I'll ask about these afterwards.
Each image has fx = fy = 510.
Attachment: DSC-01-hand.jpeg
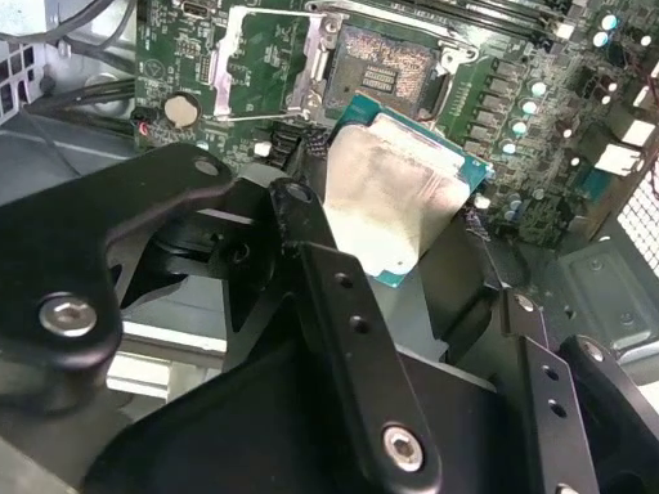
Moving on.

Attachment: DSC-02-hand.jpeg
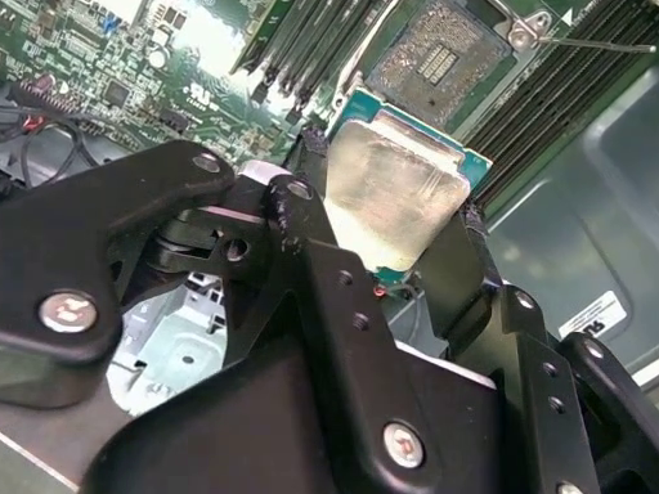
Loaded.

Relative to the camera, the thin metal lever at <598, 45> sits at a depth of 24 centimetres.
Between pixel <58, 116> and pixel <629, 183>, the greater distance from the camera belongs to pixel <58, 116>.
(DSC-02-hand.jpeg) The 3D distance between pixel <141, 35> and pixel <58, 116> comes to 7 centimetres.
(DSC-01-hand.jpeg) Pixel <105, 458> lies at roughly 6 centimetres from the camera.
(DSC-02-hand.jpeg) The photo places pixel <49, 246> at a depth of 7 centimetres.
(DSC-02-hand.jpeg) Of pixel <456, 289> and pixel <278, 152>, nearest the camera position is pixel <456, 289>.
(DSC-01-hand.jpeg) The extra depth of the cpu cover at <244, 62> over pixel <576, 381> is 19 centimetres.
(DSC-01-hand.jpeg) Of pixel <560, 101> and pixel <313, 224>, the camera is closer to pixel <313, 224>.
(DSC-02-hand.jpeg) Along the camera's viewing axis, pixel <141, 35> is 26 centimetres out.
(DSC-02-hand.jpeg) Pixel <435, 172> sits 14 centimetres from the camera.
